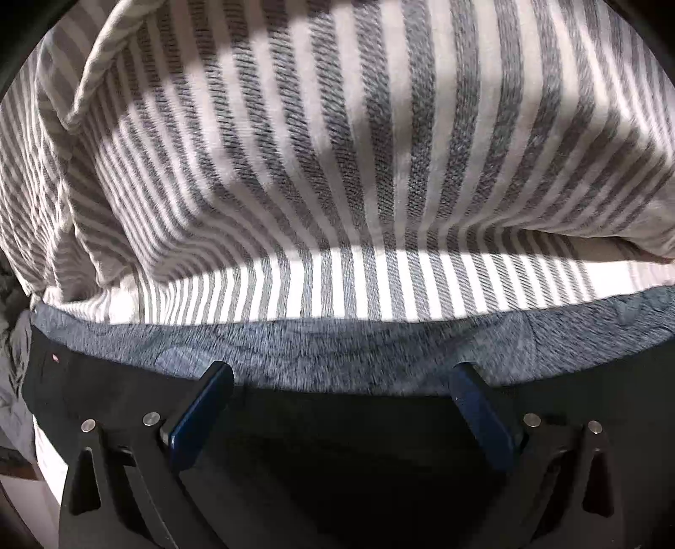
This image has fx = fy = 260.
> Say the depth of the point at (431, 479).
about 8.4 centimeters
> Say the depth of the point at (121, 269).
about 19.8 centimeters
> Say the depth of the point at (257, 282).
about 17.7 centimeters
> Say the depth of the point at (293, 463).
about 9.8 centimeters
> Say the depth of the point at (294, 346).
about 13.2 centimeters
